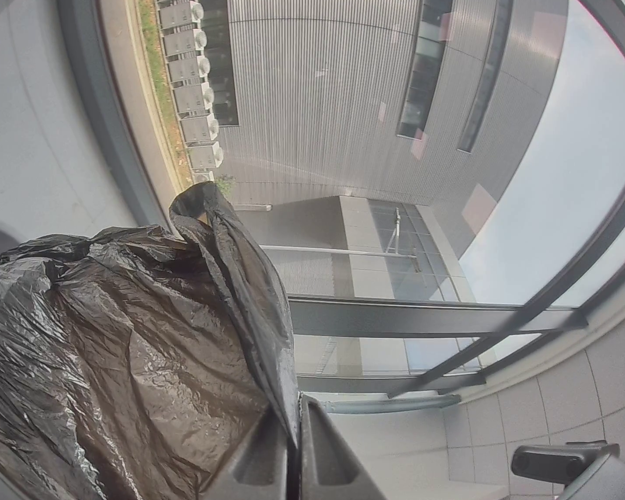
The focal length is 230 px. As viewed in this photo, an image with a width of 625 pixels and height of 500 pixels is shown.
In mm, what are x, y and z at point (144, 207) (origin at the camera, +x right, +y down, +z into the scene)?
(-537, -155, 624)

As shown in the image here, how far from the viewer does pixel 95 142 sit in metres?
0.412

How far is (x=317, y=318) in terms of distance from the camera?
1.032 metres

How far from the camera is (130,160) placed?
52.6 cm

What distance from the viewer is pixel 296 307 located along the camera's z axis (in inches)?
40.84

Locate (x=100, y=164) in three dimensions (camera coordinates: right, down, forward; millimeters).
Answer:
(-563, -256, 451)

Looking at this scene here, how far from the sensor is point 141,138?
20.64 inches

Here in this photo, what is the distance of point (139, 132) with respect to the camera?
1.673 feet

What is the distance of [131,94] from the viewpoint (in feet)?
1.429

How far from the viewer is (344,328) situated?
40.55 inches

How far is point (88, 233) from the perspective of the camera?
0.430 metres
